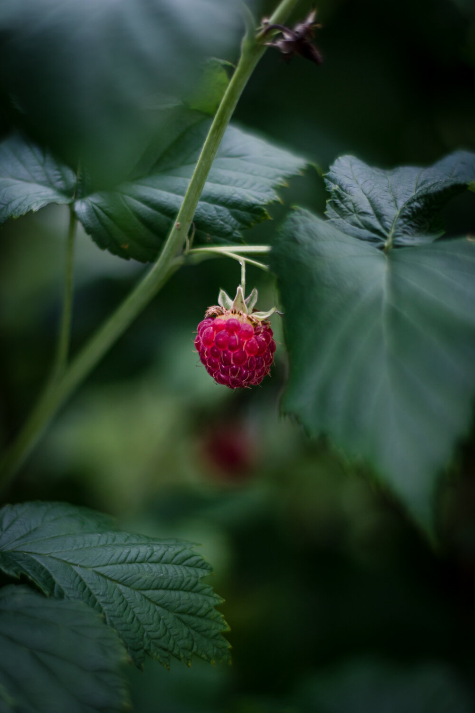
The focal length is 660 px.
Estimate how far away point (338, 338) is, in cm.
10.7
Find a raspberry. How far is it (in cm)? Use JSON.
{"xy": [236, 343], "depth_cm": 14.0}
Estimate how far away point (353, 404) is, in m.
0.102
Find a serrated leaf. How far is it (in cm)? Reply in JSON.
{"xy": [169, 186], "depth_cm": 14.5}
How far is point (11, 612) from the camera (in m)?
0.116
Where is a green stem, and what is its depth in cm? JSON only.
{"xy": [66, 301], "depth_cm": 15.7}
